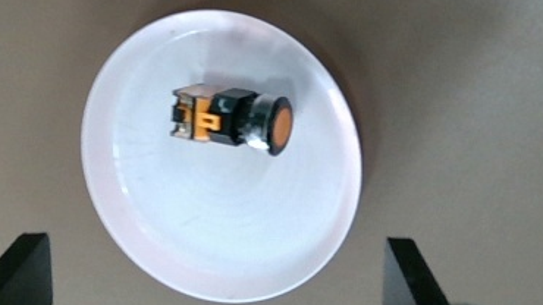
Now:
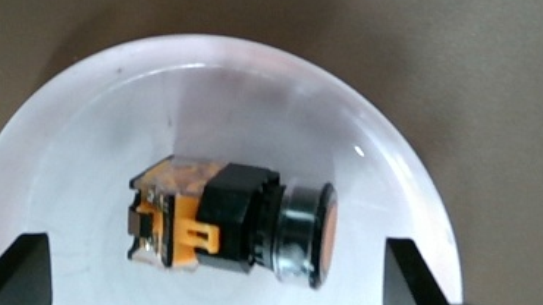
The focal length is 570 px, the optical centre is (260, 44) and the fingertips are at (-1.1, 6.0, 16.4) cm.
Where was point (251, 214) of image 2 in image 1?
[237, 109]
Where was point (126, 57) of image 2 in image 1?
[176, 23]
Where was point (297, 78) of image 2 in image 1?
[274, 39]
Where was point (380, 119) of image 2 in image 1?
[319, 65]
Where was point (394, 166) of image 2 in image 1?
[329, 94]
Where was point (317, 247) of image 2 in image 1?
[270, 128]
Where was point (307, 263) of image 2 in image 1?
[264, 137]
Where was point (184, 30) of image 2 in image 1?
[209, 6]
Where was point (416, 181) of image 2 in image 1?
[340, 102]
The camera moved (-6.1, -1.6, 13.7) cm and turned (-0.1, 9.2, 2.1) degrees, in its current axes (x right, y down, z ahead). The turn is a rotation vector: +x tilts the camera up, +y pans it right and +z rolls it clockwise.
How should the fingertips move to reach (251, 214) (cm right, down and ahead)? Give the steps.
In image 1: (237, 109)
Lens distortion: small
Corrected for the turn = (237, 109) rotated by (0.1, -9.2, -2.1) degrees = (146, 112)
Disparity in x = 146 − 251 = -105 px
Pixels from centre = 146 − 260 = -114 px
Depth = (focal length × move right − pixels from centre × move ahead) ÷ disparity = (570 × (-6.1) − (-114) × 13.7) ÷ (-105) = (-3477 − (-1561.8)) ÷ (-105) = -1915.2 ÷ (-105) = 18.2 cm
Right of the camera = (x − centre x) × depth ÷ focal length = (251 − 260) × 18.2 ÷ 570 = -0.3 cm
Down from the camera = (y − centre y) × depth ÷ focal length = (214 − 44) × 18.2 ÷ 570 = 5.4 cm
From the fingertips = (right, down, depth) − fingertips = (-0.3, 5.4, 18.2) − (-1.1, 6.0, 16.4) = (0.8, -0.6, 1.8) cm
Between the fingers? no
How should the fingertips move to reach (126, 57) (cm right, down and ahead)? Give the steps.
In image 1: (176, 23)
Lens distortion: small
Corrected for the turn = (176, 23) rotated by (0.1, -9.2, -2.1) degrees = (79, 26)
Disparity in x = 79 − 126 = -47 px
Pixels from centre = 79 − 260 = -181 px
Depth = (focal length × move right − pixels from centre × move ahead) ÷ disparity = (570 × (-6.1) − (-181) × 13.7) ÷ (-47) = (-3477 − (-2479.7)) ÷ (-47) = -997.3 ÷ (-47) = 21.2 cm
Right of the camera = (x − centre x) × depth ÷ focal length = (126 − 260) × 21.2 ÷ 570 = -5.0 cm
Down from the camera = (y − centre y) × depth ÷ focal length = (57 − 44) × 21.2 ÷ 570 = 0.5 cm
From the fingertips = (right, down, depth) − fingertips = (-5.0, 0.5, 21.2) − (-1.1, 6.0, 16.4) = (-3.9, -5.5, 4.8) cm
Between the fingers? no
